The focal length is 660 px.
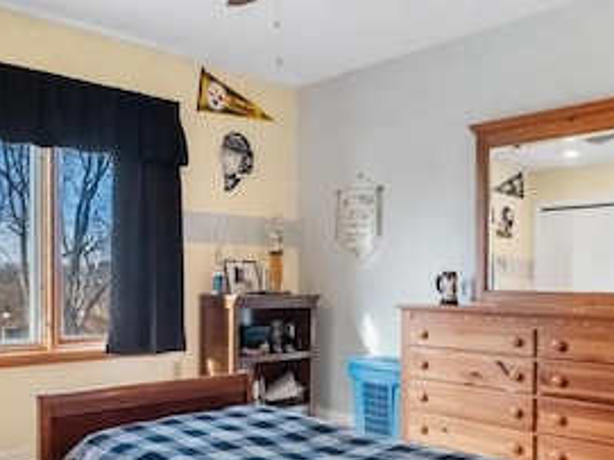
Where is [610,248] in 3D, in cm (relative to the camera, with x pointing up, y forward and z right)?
(-12, 382, 152)

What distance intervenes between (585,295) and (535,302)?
0.25 meters

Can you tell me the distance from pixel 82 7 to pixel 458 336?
9.06 ft

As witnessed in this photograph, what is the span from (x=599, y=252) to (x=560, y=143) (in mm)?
636

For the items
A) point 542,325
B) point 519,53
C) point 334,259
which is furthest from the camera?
point 334,259

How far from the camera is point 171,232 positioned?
166 inches

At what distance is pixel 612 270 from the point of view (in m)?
3.80

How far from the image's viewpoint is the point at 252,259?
193 inches

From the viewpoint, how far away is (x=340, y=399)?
4.88 meters

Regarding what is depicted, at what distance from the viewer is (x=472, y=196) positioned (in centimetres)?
435

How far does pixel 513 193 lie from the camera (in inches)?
165

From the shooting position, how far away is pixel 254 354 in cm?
445

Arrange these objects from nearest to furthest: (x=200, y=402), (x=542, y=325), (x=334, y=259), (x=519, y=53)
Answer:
(x=200, y=402)
(x=542, y=325)
(x=519, y=53)
(x=334, y=259)

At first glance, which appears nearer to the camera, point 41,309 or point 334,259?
point 41,309

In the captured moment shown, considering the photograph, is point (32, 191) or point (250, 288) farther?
point (250, 288)

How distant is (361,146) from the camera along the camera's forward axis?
491 cm

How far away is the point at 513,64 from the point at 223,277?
219 cm

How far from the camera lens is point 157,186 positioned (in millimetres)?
4177

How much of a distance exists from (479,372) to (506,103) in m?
1.61

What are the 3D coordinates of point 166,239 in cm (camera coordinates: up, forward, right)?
(-6, 418, -92)

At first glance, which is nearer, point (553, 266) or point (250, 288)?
point (553, 266)

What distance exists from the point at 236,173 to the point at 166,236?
0.88 metres

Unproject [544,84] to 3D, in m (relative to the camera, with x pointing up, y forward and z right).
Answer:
(0.79, 4.13, 1.28)
